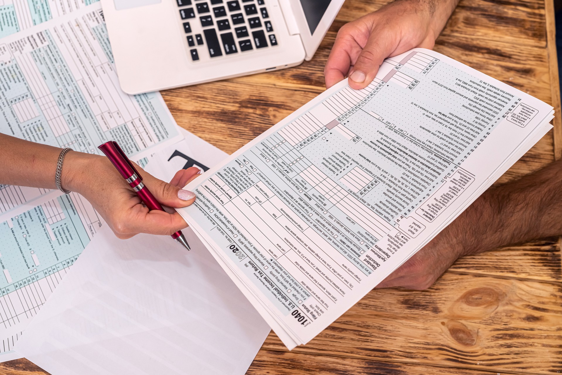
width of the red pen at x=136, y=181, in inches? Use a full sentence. The red pen at x=136, y=181 is approximately 0.5 inches in width.
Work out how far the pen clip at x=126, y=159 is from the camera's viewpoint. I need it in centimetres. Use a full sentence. The camera is separated from the pen clip at x=126, y=159 by 40.3 centimetres.
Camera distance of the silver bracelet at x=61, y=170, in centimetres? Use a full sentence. The silver bracelet at x=61, y=170 sits 45.5 centimetres from the camera.
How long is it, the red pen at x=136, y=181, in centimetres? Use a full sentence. The overall length of the red pen at x=136, y=181 works out to 11.7 centimetres.
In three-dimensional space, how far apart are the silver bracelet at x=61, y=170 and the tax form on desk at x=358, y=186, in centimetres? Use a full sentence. Between the silver bracelet at x=61, y=170 and the tax form on desk at x=358, y=186, the distance is 28.9 centimetres.
